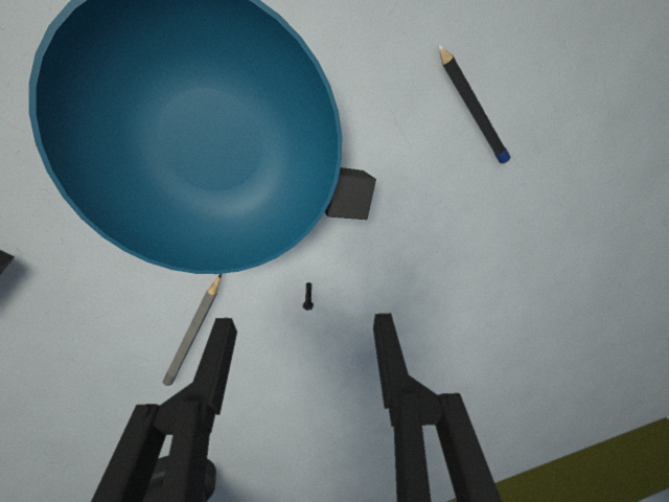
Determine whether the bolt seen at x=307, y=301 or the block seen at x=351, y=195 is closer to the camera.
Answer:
block
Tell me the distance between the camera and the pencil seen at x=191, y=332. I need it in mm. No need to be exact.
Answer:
282
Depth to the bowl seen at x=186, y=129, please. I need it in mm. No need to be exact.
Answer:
215
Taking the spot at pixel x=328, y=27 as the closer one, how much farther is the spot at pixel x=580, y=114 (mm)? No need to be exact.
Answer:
79
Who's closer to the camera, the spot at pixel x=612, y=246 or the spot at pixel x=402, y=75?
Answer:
spot at pixel x=402, y=75
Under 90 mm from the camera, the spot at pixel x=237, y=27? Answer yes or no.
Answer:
No.
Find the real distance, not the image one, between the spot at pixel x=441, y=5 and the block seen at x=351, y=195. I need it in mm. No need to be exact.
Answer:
149
